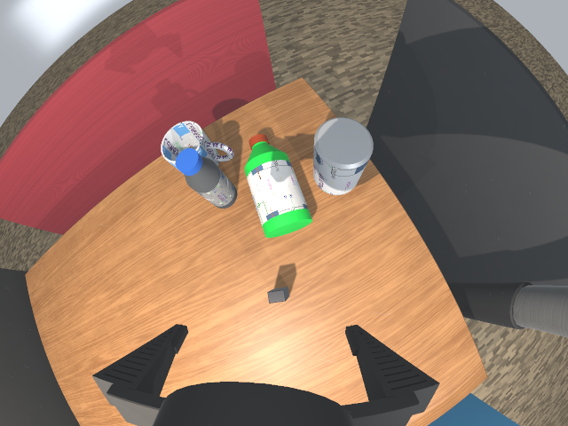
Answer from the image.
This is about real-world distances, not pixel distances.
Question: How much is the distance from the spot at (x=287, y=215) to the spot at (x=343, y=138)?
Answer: approx. 0.118m

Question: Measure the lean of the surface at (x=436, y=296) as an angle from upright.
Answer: approx. 90 degrees

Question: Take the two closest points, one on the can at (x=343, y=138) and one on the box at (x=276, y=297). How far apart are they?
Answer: approx. 0.154m

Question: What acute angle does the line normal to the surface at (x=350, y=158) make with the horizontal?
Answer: approx. 90 degrees

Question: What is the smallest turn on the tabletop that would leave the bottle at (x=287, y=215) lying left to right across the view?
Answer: approx. 71 degrees

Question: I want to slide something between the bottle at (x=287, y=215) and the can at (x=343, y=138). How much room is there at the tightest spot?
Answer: approx. 0.028m

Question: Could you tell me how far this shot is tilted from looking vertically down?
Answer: approx. 14 degrees

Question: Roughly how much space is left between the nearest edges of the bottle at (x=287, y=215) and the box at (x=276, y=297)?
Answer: approx. 0.074m

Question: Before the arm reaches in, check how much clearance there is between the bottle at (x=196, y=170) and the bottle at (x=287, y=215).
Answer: approx. 0.026m

